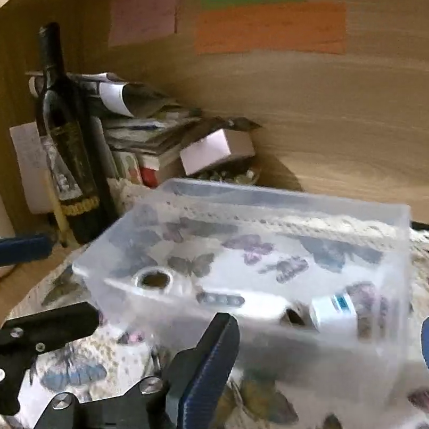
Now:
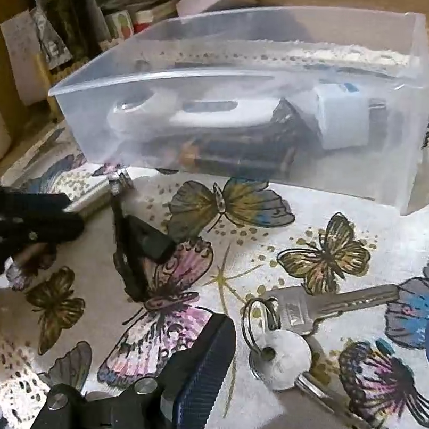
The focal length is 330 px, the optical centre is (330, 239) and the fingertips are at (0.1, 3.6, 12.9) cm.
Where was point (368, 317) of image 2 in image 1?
out of view
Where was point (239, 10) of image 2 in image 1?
[243, 187]
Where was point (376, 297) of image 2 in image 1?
out of view
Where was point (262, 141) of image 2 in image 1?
[268, 344]
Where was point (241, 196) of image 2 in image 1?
[255, 395]
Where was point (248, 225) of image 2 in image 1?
[262, 420]
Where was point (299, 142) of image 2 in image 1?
[300, 347]
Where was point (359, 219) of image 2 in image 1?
[346, 418]
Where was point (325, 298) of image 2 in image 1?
out of view
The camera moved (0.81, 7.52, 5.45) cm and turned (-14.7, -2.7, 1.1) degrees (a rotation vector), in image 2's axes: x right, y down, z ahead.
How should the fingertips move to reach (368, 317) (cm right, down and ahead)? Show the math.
Match in image 1: out of view, so can't triangulate
Depth by eye ≈ 13.2 cm
Right of the camera = (x - centre x) · depth / focal length = (368 - 330) · 13.2 / 330 = 1.5 cm
Down from the camera = (y - centre y) · depth / focal length = (317 - 239) · 13.2 / 330 = 3.1 cm
From the fingertips = (right, down, depth) - fingertips = (1.5, 3.1, 13.2) - (0.1, 3.6, 12.9) = (1.4, -0.5, 0.3) cm
Between the fingers? yes
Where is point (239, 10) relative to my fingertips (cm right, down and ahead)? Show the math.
Match in image 1: (243, 187)
Lens distortion: too large to triangulate
Depth by eye ≈ 22.8 cm
Right of the camera ≈ -7.9 cm
Down from the camera ≈ -19.9 cm
From the fingertips = (right, down, depth) - fingertips = (-7.9, -19.9, 22.8) - (0.1, 3.6, 12.9) = (-8.0, -23.5, 9.9) cm
Between the fingers? no
